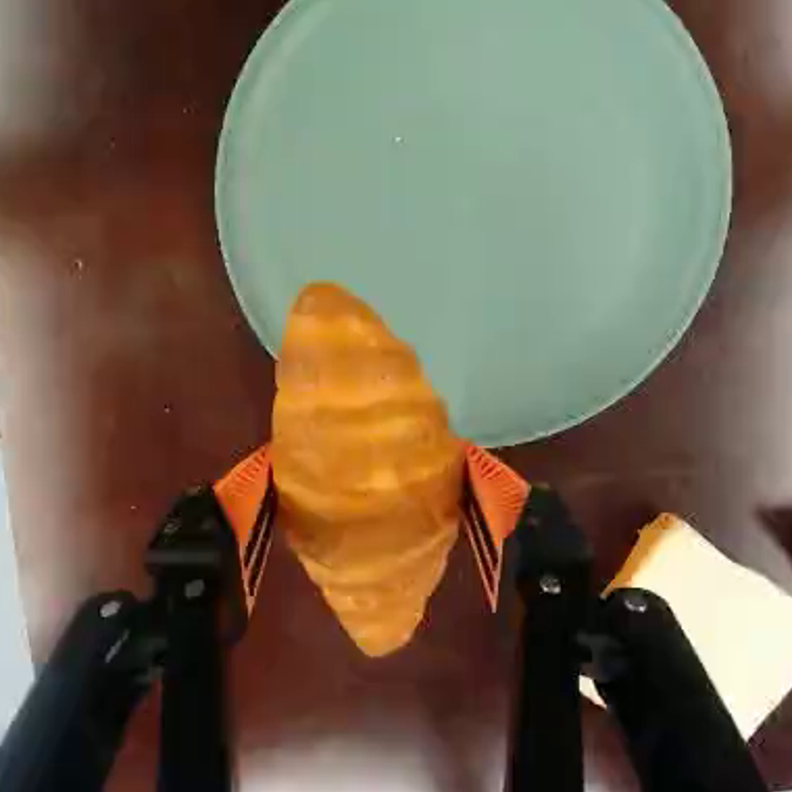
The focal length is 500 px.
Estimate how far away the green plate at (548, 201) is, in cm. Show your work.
Physical size: about 25.2 cm
Opposite edges: (246, 67), (713, 274)
Size in pixels = sqrt((713 - 246)^2 + (274 - 67)^2) = 511 px
Depth = focal length * physical size / size in pixels = 500 * 25.2 / 511 = 24.7 cm
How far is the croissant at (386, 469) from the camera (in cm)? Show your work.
Physical size: about 6.0 cm
Opposite edges: (271, 469), (461, 469)
Size in pixels = 461 - 271 = 190 px
Depth = focal length * physical size / size in pixels = 500 * 6.0 / 190 = 15.8 cm
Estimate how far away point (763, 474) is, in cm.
27.1
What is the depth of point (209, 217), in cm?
26.4
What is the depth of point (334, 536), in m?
0.153
